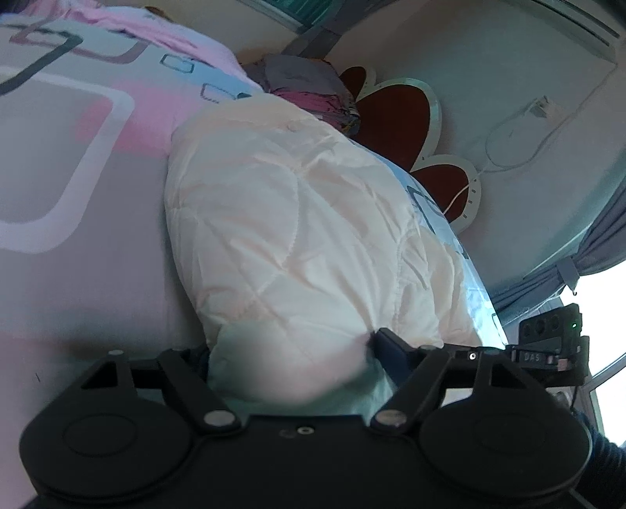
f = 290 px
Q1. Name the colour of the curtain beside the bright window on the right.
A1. Grey-blue

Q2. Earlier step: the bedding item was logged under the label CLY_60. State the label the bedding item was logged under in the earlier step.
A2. CLY_60

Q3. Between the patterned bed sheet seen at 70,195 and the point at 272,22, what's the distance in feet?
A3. Approximately 6.2 feet.

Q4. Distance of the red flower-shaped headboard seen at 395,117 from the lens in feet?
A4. It's 4.5 feet away.

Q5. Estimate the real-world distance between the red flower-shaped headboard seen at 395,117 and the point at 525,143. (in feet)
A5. That's roughly 2.4 feet.

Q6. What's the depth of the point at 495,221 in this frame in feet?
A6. Approximately 3.3 feet.

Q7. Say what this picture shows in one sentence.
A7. A black gripper is at a white quilted item resting on a bed in a bedroom.

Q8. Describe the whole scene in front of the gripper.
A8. A puffy white quilted item lies on a bed covered with a patterned sheet, with the black gripper right in front of it. Behind it are some folded fabrics and a dark red headboard with a pale, scalloped edge. A curtain hangs beside a bright window on the right.

